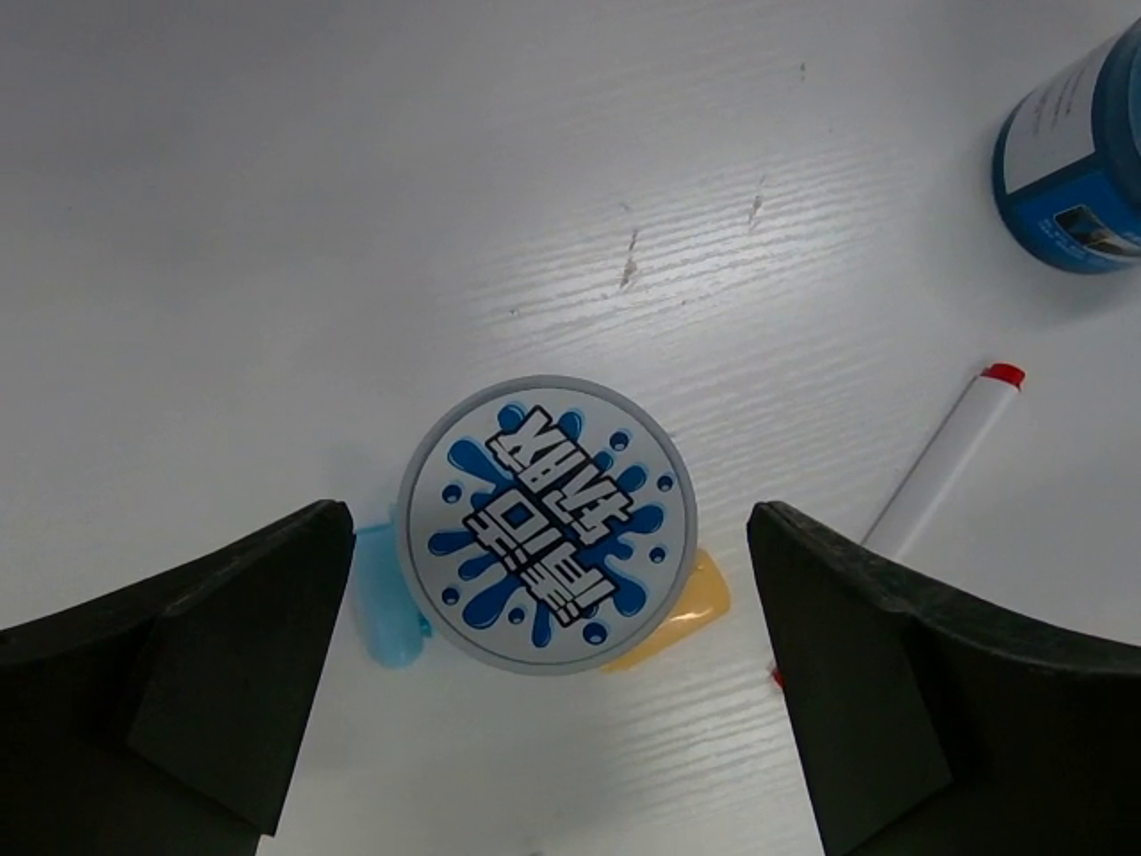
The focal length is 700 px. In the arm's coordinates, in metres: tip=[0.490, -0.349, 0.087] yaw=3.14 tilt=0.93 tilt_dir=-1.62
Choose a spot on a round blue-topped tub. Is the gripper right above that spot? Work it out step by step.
Round blue-topped tub: at (539, 525)
Going straight down, the gripper lands at: (548, 514)
Error right in the image: about -0.002 m
Error up in the image: about -0.002 m
Image right, in the arm's axes = (cos(yaw), sin(yaw)) = (cos(3.14), sin(3.14)) = (-1.000, 0.002)
Image up, in the arm's axes = (-sin(yaw), cos(yaw)) = (-0.002, -1.000)
Move = error right * image right + error up * image up = -0.002 * (-1.000, 0.002) + (-0.002) * (-0.002, -1.000) = (0.002, 0.002) m
Goal = tip + move = (0.490, -0.349) + (0.002, 0.002) = (0.492, -0.347) m
Length of the move = sqrt(0.002^2 + 0.002^2) = 0.003 m
Lined up (within 0.02 m)? 0.003 < 0.02, so yes
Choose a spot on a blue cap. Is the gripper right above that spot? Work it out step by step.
Blue cap: at (387, 598)
Going straight down, the gripper lands at: (548, 514)
Error right in the image: about -0.045 m
Error up in the image: about -0.027 m
Image right, in the arm's axes = (cos(yaw), sin(yaw)) = (cos(3.14), sin(3.14)) = (-1.000, 0.002)
Image up, in the arm's axes = (-sin(yaw), cos(yaw)) = (-0.002, -1.000)
Move = error right * image right + error up * image up = -0.045 * (-1.000, 0.002) + (-0.027) * (-0.002, -1.000) = (0.045, 0.027) m
Goal = tip + move = (0.490, -0.349) + (0.045, 0.027) = (0.535, -0.322) m
Length of the move = sqrt(0.045^2 + 0.027^2) = 0.052 m
Lined up (within 0.02 m)? 0.052 >= 0.02, so no
